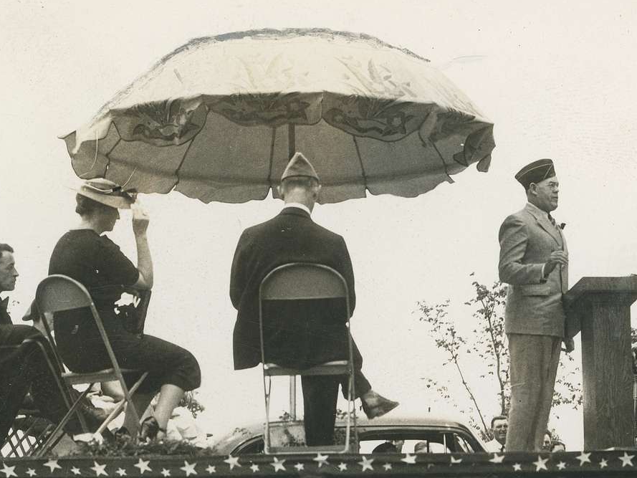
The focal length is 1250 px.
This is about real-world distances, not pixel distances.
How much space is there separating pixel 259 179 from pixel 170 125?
2.24m

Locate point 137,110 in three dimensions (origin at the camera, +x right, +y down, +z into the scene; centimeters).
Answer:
(-101, -72, 695)

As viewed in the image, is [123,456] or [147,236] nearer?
[123,456]

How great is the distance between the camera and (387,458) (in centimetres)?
566

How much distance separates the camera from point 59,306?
668 centimetres

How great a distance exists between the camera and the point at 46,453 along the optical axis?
276 inches

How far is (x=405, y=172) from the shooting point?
8941 mm

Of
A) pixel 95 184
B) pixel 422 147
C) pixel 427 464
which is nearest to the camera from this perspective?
pixel 427 464

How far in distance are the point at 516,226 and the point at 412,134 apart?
178 centimetres

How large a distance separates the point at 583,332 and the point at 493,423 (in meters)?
3.09

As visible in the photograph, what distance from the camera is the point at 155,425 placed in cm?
621

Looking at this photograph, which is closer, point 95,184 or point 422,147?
point 95,184

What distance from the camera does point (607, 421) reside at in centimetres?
642

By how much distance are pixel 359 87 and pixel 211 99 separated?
83 centimetres

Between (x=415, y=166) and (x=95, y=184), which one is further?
(x=415, y=166)

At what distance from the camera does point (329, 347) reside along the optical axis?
6271 mm

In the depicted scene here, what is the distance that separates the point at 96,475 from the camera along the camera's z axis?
571 cm

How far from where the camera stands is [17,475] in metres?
5.71

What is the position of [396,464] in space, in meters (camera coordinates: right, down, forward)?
(0.35, 1.02, 5.66)

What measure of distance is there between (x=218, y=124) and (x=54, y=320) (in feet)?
9.46

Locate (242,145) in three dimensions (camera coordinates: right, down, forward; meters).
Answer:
(-0.56, -0.70, 9.26)

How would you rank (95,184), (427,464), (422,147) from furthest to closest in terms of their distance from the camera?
(422,147)
(95,184)
(427,464)

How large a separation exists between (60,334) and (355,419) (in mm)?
1647
